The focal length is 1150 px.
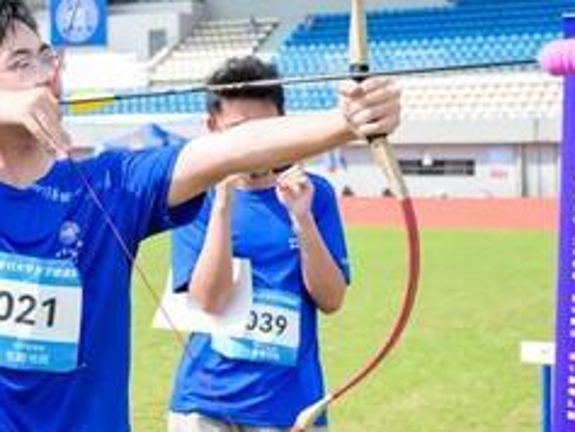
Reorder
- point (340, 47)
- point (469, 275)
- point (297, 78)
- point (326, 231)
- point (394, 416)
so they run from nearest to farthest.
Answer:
point (297, 78) → point (326, 231) → point (394, 416) → point (469, 275) → point (340, 47)

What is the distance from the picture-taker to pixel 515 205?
27779mm

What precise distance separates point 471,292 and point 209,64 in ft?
77.4

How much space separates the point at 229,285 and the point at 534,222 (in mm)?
21056

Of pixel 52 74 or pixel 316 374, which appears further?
pixel 316 374

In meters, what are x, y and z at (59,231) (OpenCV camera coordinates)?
(-0.45, 0.03, 2.26)

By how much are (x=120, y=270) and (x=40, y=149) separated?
30 centimetres

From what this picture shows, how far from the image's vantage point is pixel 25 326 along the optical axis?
7.24 feet

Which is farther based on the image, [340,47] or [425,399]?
[340,47]

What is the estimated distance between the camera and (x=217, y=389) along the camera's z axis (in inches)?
132

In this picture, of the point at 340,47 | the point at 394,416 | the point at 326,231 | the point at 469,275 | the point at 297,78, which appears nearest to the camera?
the point at 297,78

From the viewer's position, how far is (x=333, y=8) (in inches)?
1402

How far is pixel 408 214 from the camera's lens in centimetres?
240

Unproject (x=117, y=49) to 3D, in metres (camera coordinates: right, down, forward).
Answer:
(-5.51, -5.42, 36.97)

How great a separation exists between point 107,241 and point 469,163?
29479 mm

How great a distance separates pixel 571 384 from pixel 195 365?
1.46 m

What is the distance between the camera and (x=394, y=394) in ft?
25.4

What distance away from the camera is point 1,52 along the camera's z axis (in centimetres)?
227

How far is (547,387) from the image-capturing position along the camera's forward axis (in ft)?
14.2

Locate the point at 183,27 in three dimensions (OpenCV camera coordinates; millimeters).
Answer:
(-3303, -6002, 36346)

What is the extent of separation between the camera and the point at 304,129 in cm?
205

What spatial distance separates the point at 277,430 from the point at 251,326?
0.30m
